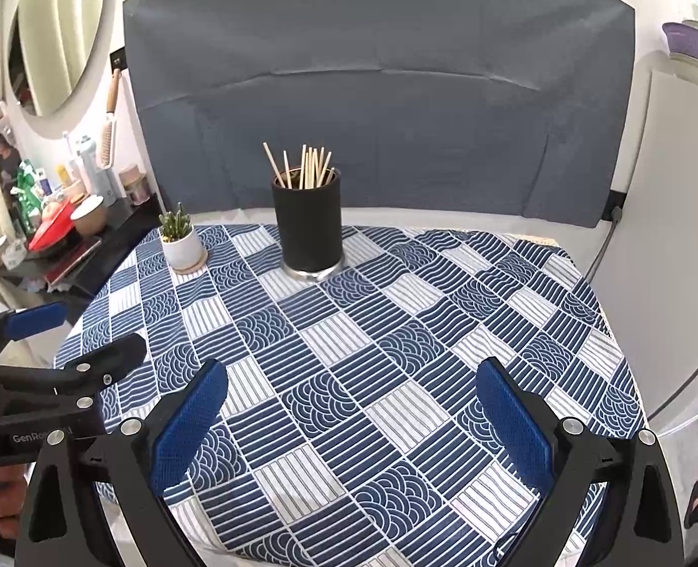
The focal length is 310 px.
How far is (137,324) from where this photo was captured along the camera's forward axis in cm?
44.3

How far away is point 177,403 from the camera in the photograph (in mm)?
83

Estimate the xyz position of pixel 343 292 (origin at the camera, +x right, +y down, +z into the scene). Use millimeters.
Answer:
(-8, 15, 496)

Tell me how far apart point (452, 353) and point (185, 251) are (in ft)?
1.582

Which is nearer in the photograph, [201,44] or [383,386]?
[383,386]

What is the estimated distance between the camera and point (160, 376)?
1.212 feet

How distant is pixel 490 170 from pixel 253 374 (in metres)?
0.598

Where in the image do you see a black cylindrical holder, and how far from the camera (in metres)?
(308, 227), 0.461 metres

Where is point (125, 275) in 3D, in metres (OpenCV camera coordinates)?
(-0.480, -0.013, 0.544)

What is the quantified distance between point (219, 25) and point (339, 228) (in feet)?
1.627

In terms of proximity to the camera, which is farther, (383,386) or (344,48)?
(344,48)

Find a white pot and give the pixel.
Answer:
(183, 244)

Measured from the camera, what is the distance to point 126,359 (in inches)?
4.80

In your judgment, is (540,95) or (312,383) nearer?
(312,383)

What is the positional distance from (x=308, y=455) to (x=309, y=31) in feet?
2.198

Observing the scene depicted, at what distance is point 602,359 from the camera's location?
1.168 feet

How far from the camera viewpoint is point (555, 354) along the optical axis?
0.379 m

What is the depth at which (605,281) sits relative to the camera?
26.19 inches

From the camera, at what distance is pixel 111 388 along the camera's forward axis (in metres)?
0.345
